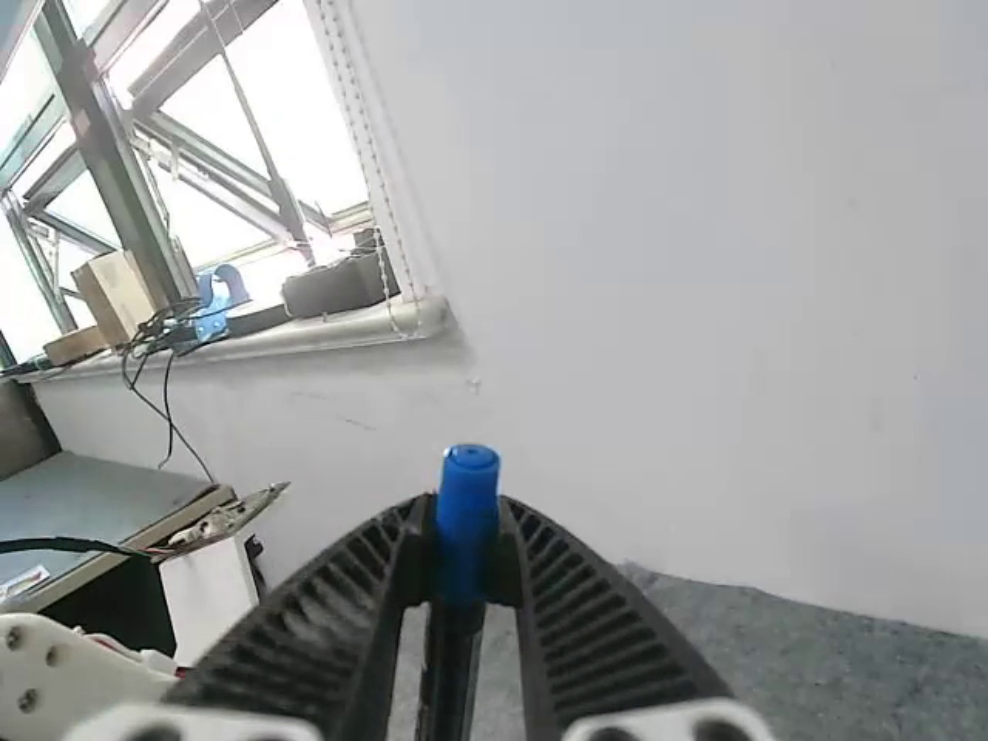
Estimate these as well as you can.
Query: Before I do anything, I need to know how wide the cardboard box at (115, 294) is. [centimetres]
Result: 12.9 centimetres.
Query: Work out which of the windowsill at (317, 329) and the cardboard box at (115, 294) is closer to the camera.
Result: The windowsill.
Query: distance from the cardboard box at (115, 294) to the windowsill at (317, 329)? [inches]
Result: 30.9 inches.
